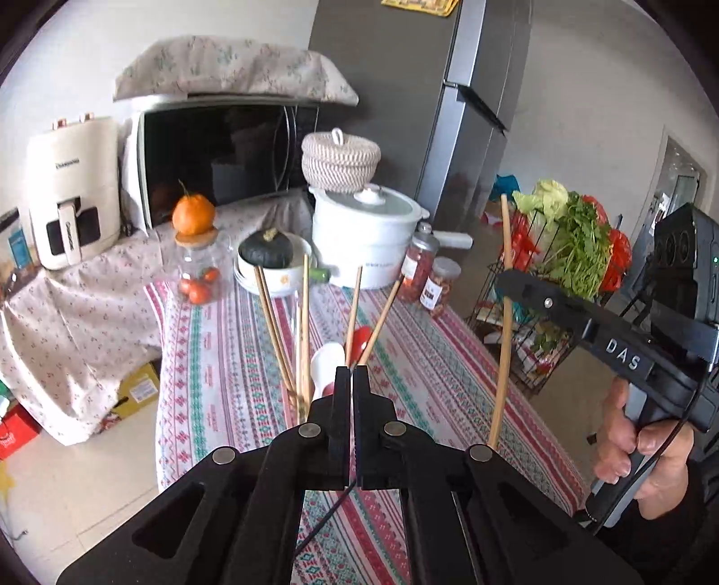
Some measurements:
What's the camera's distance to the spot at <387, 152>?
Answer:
742 mm.
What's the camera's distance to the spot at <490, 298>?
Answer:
728 mm.
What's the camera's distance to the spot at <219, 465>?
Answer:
61 mm.
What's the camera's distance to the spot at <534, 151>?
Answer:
2250 mm.
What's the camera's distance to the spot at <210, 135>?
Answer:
440 mm.
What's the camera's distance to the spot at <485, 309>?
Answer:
710 mm.
